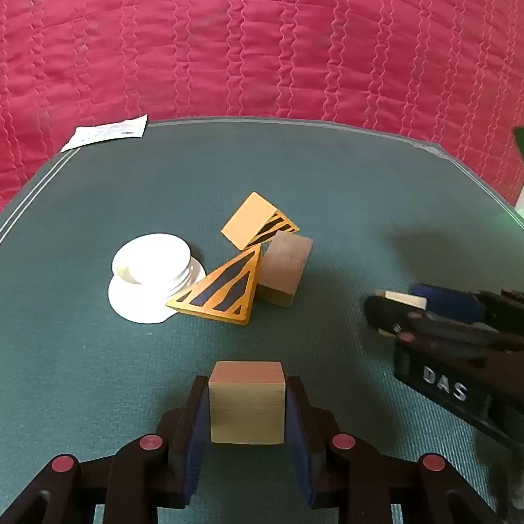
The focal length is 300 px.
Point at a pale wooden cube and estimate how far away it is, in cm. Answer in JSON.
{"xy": [248, 402], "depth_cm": 11.3}
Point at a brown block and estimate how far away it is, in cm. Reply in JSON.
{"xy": [283, 269], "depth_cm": 18.8}
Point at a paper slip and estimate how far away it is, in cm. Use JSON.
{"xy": [105, 134], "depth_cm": 41.1}
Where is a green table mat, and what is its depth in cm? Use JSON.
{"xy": [51, 353], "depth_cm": 15.2}
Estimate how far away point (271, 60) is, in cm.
43.8
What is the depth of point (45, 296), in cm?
18.1
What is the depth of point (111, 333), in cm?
16.6
